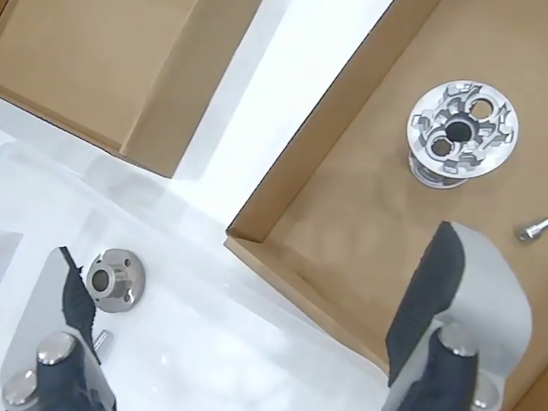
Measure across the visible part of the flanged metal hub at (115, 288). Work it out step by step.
Real span: about 5.4 cm
Edge pixels: (115, 249), (115, 313)
Apparent span = 313 - 249 = 64 px
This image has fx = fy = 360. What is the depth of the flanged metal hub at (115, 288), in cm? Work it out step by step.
Distance = focal length * real span / apparent span = 360 * 5.4 / 64 = 30.4 cm
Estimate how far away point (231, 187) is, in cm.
29.7
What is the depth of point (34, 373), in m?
0.075
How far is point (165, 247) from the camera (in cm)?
30.7
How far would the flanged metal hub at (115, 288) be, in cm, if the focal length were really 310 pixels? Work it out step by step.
Distance = focal length * real span / apparent span = 310 * 5.4 / 64 = 26.2 cm
